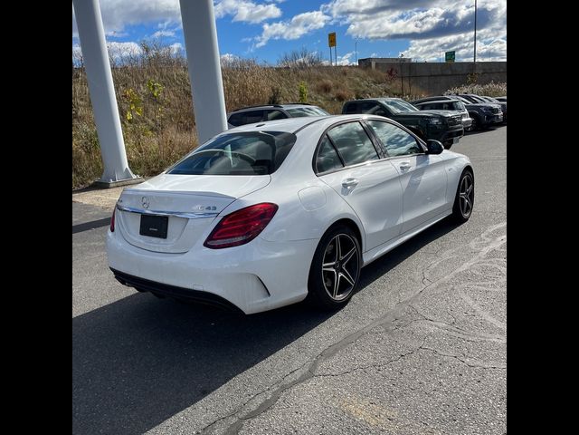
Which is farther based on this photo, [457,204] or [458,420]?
[457,204]

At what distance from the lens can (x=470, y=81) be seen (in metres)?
45.7

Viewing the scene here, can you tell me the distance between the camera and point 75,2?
1016 cm

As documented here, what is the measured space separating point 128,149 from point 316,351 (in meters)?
11.5

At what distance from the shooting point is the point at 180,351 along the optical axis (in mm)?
3355

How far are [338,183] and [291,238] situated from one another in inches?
32.3

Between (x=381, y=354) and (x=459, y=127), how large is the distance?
1326cm

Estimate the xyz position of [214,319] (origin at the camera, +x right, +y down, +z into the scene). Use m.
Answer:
(-0.64, 0.87, 3.84)

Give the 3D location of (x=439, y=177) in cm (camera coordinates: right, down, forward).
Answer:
(175, -47, 526)

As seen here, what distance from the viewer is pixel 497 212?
6.45m

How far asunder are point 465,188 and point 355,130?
89.5 inches

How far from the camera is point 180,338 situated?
3.55 m

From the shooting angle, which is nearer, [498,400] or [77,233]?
[498,400]

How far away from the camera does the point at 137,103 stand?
1497 centimetres

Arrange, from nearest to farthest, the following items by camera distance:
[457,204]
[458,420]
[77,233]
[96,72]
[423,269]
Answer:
[458,420] < [423,269] < [457,204] < [77,233] < [96,72]

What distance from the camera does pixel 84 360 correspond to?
3.32 meters

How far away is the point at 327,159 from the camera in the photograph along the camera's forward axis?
397 cm

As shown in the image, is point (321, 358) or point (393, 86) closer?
point (321, 358)

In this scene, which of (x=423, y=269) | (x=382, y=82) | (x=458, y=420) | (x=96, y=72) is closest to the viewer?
(x=458, y=420)

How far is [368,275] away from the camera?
4539 millimetres

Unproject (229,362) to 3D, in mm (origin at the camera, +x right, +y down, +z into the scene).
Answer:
(-422, 1013, 3164)

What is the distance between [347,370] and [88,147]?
12531 millimetres

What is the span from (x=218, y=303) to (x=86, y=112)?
62.4ft
